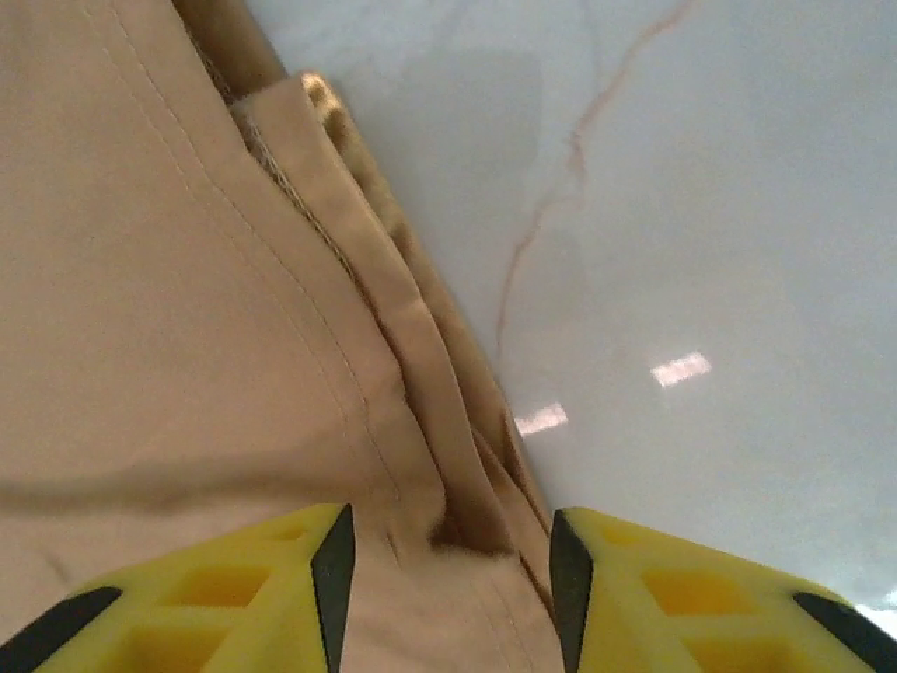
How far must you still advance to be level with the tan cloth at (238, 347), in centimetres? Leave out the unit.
4

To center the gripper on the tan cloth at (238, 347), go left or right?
left

